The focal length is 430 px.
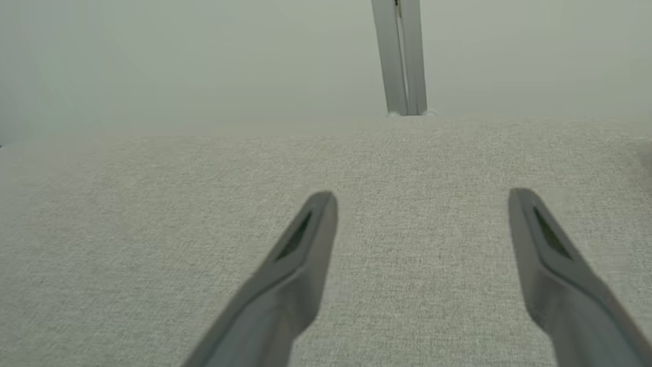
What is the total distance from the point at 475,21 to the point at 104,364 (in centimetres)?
65.0

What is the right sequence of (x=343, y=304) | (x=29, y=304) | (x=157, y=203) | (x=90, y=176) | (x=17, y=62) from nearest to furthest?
1. (x=343, y=304)
2. (x=29, y=304)
3. (x=157, y=203)
4. (x=90, y=176)
5. (x=17, y=62)

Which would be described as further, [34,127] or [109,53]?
[34,127]

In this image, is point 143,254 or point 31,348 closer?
point 31,348

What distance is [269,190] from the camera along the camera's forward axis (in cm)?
37.2

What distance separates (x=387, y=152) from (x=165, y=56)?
650mm

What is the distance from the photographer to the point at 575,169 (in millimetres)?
315

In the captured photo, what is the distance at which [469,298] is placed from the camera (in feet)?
0.78

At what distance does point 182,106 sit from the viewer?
0.94m

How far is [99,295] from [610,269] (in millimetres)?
323

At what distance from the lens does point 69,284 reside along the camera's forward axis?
32.6 cm

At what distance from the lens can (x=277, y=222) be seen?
332 millimetres

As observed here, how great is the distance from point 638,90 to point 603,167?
45.7 cm

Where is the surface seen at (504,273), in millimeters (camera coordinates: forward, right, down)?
(244, 106, 54)

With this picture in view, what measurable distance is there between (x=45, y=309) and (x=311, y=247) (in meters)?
0.29

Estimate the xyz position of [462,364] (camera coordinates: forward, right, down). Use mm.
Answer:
(208, 67, 90)

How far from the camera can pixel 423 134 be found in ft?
1.37

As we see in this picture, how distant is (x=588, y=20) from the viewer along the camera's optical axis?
1.972 feet

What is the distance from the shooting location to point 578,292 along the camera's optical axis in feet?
0.23

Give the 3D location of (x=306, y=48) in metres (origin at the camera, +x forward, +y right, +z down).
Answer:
(0.783, -0.034, -0.243)

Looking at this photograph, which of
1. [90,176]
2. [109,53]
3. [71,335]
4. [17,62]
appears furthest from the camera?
[17,62]

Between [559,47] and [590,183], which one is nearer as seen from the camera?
[590,183]

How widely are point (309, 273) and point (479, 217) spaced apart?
22.7cm
